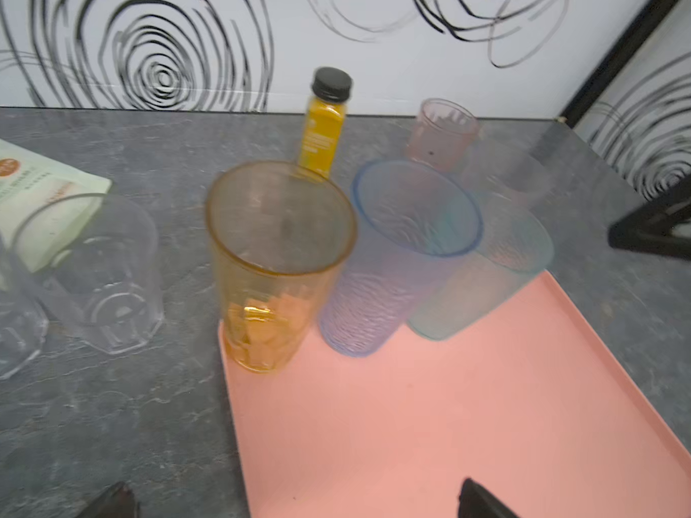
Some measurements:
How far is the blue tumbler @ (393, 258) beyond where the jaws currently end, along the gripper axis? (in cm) It's 12.5 centimetres.
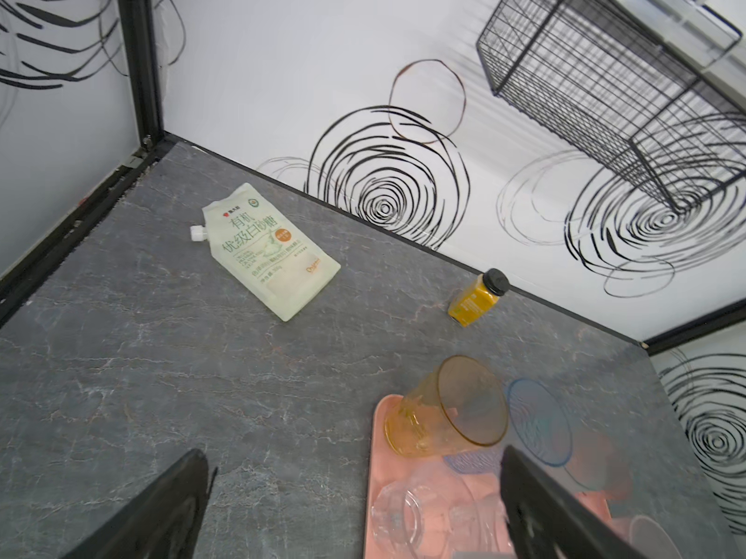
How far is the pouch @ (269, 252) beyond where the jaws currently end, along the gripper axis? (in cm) It's 37.8 centimetres.
